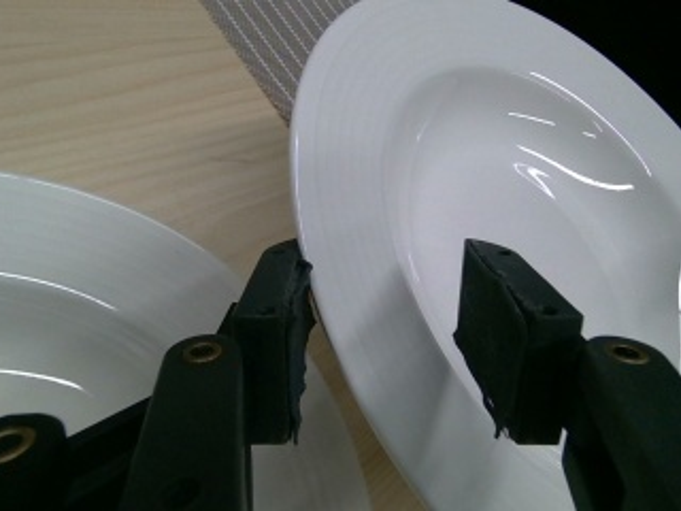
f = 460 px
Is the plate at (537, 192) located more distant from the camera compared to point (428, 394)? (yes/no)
Yes
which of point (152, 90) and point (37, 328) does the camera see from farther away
point (152, 90)
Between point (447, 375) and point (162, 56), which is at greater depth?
point (162, 56)
